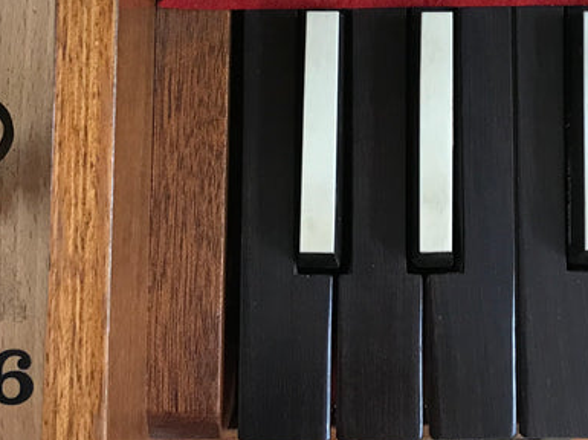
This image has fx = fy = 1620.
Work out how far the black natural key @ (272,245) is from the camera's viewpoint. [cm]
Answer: The black natural key @ (272,245) sits about 40.7 cm away.
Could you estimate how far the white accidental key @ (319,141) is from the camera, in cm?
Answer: I'd estimate 40.0 cm.
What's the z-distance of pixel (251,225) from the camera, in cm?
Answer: 40.7 cm or so.
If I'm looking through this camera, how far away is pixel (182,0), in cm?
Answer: That's 41.0 cm.
